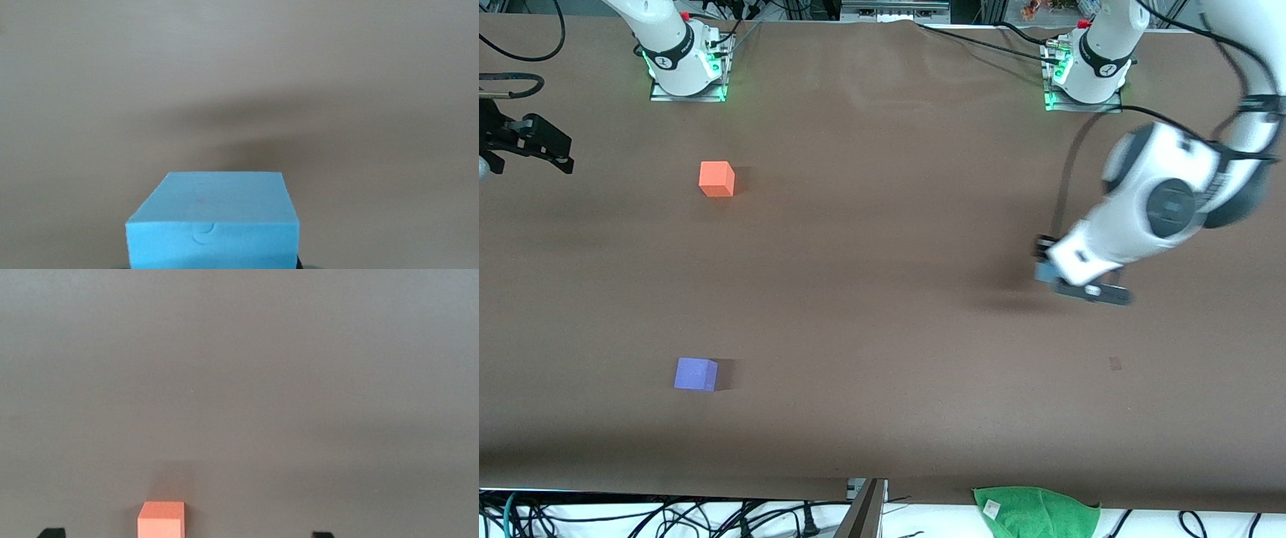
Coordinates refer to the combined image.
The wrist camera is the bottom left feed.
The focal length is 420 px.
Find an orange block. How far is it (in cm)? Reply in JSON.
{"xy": [161, 529], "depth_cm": 58.6}
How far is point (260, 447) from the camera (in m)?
0.624
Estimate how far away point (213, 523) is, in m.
0.645
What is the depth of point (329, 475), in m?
0.632
